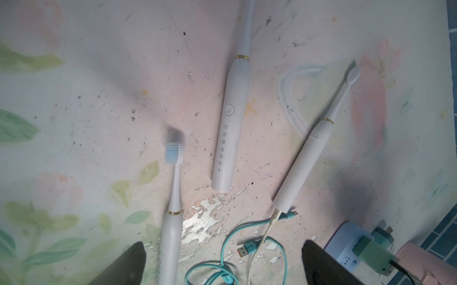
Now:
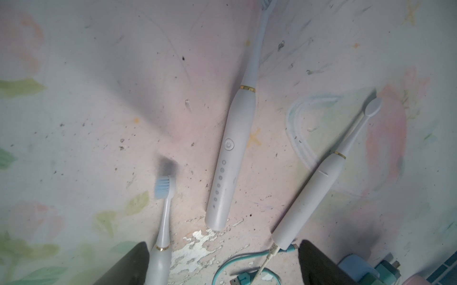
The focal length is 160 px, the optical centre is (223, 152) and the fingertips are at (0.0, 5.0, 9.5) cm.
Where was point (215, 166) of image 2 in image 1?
[217, 134]
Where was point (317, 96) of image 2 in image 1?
[303, 67]
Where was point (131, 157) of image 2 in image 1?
[142, 127]
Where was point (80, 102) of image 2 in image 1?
[95, 75]
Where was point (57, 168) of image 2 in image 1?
[76, 139]
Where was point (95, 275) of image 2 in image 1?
[112, 246]
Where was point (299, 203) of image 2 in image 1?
[295, 168]
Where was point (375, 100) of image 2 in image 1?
[355, 68]
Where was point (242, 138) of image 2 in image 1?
[240, 103]
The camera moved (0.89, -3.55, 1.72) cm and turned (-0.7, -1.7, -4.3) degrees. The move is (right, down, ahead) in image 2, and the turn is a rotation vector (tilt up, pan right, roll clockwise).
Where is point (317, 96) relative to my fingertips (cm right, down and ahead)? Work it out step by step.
In image 1: (303, 67)
Lens distortion: small, but non-square pixels can throw off triangulation
Depth by eye ≈ 17.8 cm
Right of the camera ≈ 10.5 cm
Down from the camera ≈ -5.8 cm
From the fingertips = (right, down, depth) - fingertips = (10.5, -5.8, 17.8) - (0.0, 5.0, 9.5) = (10.5, -10.8, 8.3) cm
If I closed now, would that point be between the fingertips? no
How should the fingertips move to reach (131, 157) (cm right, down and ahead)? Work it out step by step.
In image 1: (142, 127)
Lens distortion: small
Corrected for the turn = (142, 127) rotated by (0.7, 1.7, 4.3) degrees = (150, 120)
Parallax in y = 120 - 157 = -37 px
Pixels from centre = 120 - 152 = -32 px
Depth = (focal length * move down - pixels from centre * move ahead) / parallax = (160 * (-3.55) - (-32) * 1.72) / (-37) = (-568 - (-55.04)) / (-37) = -512.96 / (-37) = 13.9 cm
Right of the camera = (x - centre x) * depth / focal length = (131 - 223) * 13.9 / 160 = -8.0 cm
Down from the camera = (y - centre y) * depth / focal length = (157 - 152) * 13.9 / 160 = 0.4 cm
From the fingertips = (right, down, depth) - fingertips = (-8.0, 0.4, 13.9) - (0.0, 5.0, 9.5) = (-8.0, -4.6, 4.4) cm
If I closed now, would that point be between the fingertips? no
